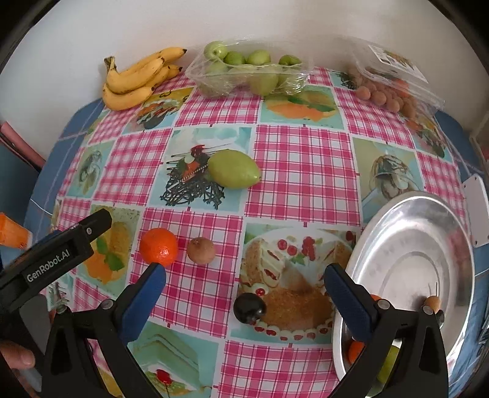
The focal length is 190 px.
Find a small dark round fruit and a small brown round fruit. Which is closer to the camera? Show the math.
Small dark round fruit: at (249, 308), depth ≈ 14.1 cm
Small brown round fruit: at (201, 250), depth ≈ 16.1 cm
Compare the depths: 14.1 < 16.1
Closer: small dark round fruit
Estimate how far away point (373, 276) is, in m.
0.148
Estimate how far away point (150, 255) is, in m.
0.158
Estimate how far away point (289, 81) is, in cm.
20.0
